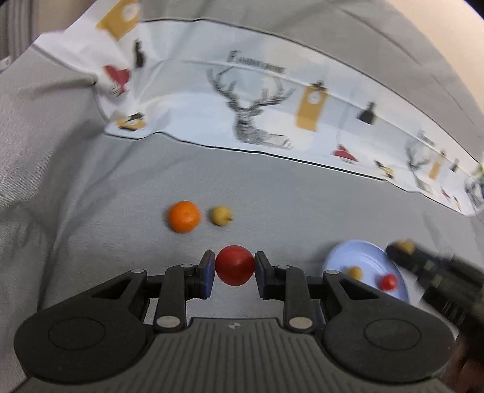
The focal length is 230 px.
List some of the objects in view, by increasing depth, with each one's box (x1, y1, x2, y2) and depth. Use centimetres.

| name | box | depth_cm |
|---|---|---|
| orange fruit | [168, 201, 201, 233] | 25.9 |
| yellow-green fruit | [347, 266, 363, 281] | 28.6 |
| yellow-green fruit | [211, 206, 233, 226] | 28.7 |
| red tomato | [379, 274, 397, 291] | 28.9 |
| light blue plate | [321, 240, 409, 303] | 32.2 |

